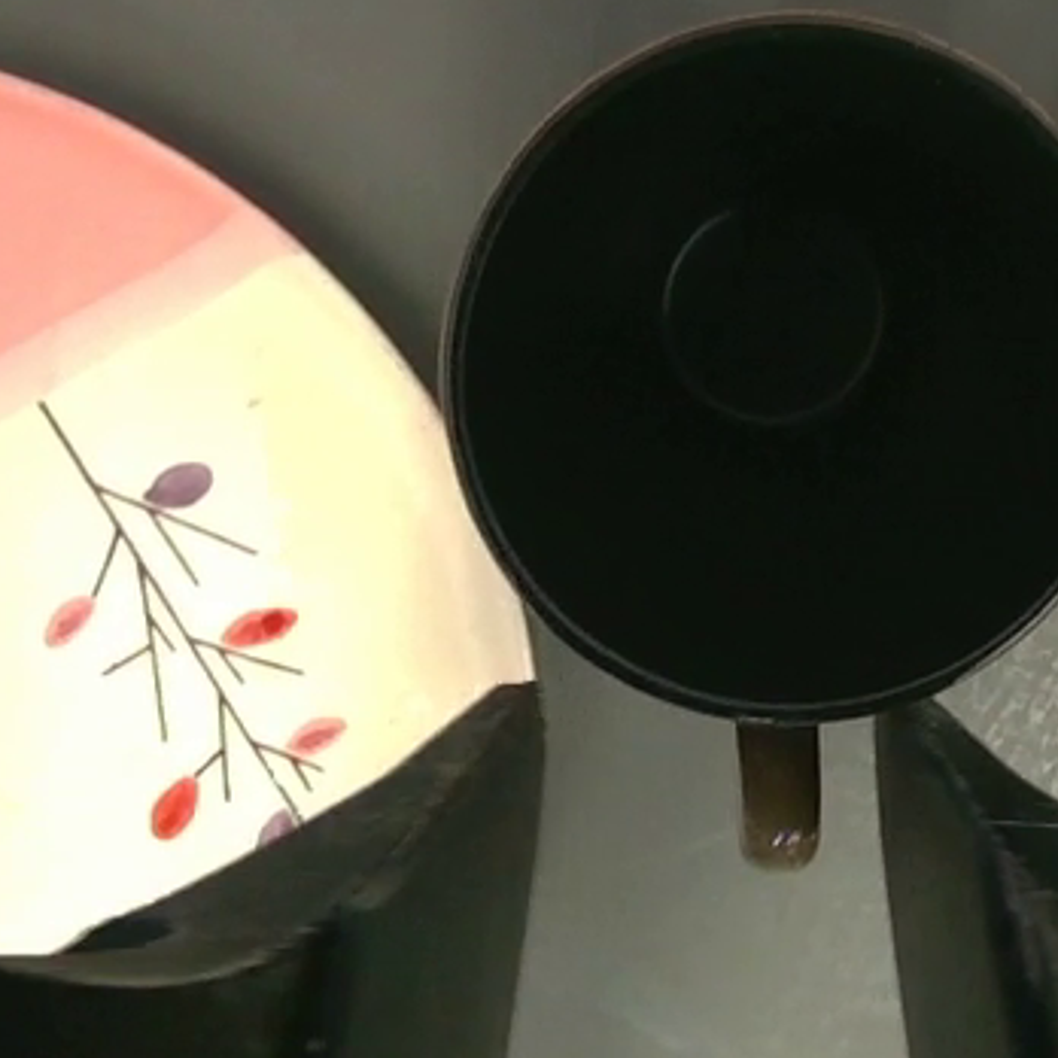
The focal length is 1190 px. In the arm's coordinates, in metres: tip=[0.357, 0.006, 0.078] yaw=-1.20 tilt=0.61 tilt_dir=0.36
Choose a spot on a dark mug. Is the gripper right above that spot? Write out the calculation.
Dark mug: pixel (798, 332)
Where the gripper would land: (707, 586)
Offset right in the picture ~ 0.014 m
Offset up in the picture ~ 0.044 m
Picture right, in the arm's axes = (cos(yaw), sin(yaw)) = (cos(-1.20), sin(-1.20)) = (0.362, -0.932)
Picture up, in the arm's axes = (-sin(yaw), cos(yaw)) = (0.932, 0.362)
Move = offset right * picture right + offset up * picture up = 0.014 * (0.362, -0.932) + 0.044 * (0.932, 0.362) = (0.046, 0.003) m
Goal = tip + move = (0.357, 0.006) + (0.046, 0.003) = (0.403, 0.009) m
Length of the move = sqrt(0.046**2 + 0.003**2) = 0.046 m
Lined up (within 0.02 m)? 0.046 >= 0.02, so no
